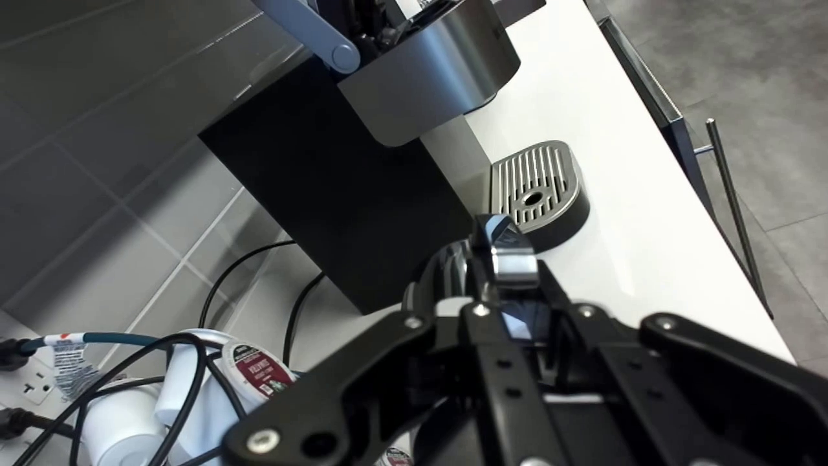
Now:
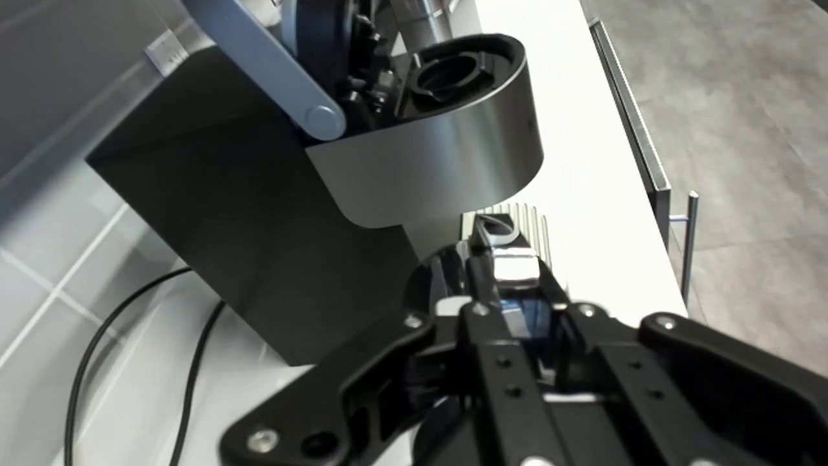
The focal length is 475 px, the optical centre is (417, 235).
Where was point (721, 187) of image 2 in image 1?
[795, 160]
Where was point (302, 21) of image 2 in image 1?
out of view
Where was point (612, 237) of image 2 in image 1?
[622, 153]
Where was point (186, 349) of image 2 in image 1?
[283, 312]
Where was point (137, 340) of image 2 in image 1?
[244, 304]
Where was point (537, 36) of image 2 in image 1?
[551, 41]
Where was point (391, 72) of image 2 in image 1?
[392, 28]
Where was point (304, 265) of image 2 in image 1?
[355, 196]
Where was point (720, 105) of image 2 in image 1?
[778, 87]
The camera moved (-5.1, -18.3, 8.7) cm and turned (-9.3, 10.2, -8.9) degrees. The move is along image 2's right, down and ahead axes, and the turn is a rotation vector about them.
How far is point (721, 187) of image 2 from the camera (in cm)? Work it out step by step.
Match in image 1: (795, 160)
Lens distortion: small
Corrected for the turn = (795, 160) rotated by (9.3, -10.2, 8.9) degrees = (693, 141)
Parallax in y = 141 − 187 = -46 px
Pixels from centre = 141 − 235 = -94 px
Depth = (focal length × move down − pixels from centre × move ahead) / parallax = (475 × (-18.3) − (-94) × 8.7) / (-46) = (-8692.5 − (-817.8)) / (-46) = -7874.7 / (-46) = 171.2 cm
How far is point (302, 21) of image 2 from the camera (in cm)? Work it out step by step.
Match in image 1: out of view, so can't triangulate
Depth ≈ 30.0 cm
